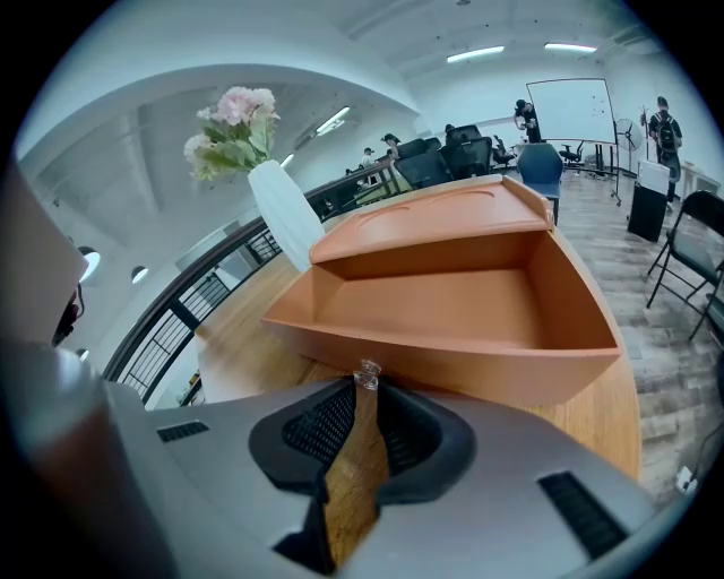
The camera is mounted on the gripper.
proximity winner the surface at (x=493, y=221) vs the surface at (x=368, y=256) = The surface at (x=493, y=221).
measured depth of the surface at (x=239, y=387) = 8 inches.
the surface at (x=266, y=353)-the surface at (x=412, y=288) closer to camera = The surface at (x=412, y=288).
